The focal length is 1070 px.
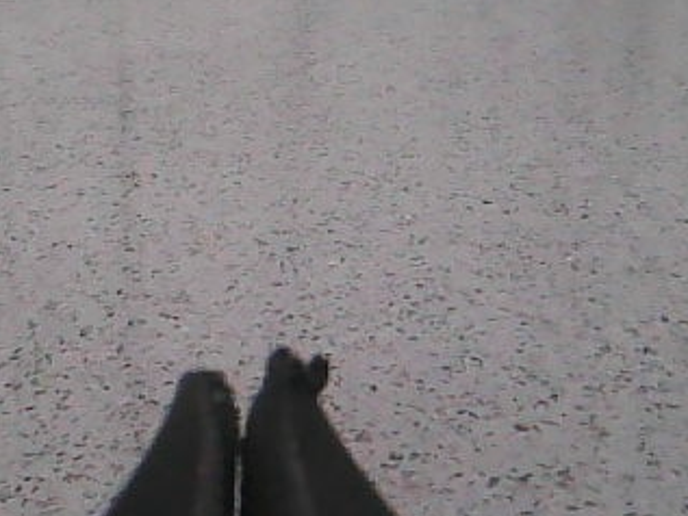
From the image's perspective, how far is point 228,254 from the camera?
340 mm

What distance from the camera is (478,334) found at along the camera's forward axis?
30.3 cm

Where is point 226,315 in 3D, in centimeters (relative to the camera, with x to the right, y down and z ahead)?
(-3.4, 1.7, 31.0)

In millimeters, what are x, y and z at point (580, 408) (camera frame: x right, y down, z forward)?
(58, 36, 277)

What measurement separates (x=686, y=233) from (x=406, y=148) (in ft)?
0.35

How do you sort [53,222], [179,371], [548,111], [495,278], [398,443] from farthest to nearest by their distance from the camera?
[548,111]
[53,222]
[495,278]
[179,371]
[398,443]

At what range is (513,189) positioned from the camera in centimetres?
38.4

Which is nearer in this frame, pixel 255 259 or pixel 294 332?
pixel 294 332

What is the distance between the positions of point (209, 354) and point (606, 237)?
13.8cm

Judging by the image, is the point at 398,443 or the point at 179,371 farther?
the point at 179,371

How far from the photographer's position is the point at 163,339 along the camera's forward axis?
0.30m

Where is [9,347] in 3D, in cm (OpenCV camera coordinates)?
(-9.2, 2.5, 29.3)

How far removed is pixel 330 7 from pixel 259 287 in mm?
291

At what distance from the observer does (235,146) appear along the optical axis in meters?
0.41

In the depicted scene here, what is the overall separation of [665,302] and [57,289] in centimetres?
17.8

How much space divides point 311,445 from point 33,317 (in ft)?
0.74

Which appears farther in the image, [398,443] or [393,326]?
[393,326]

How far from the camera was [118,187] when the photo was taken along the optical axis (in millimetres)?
381

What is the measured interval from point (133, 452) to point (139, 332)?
0.05m

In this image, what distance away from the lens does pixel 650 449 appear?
0.26 metres

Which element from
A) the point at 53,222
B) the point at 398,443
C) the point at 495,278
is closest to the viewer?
the point at 398,443

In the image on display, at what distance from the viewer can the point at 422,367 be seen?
290 millimetres

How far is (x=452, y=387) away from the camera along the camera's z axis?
283 mm
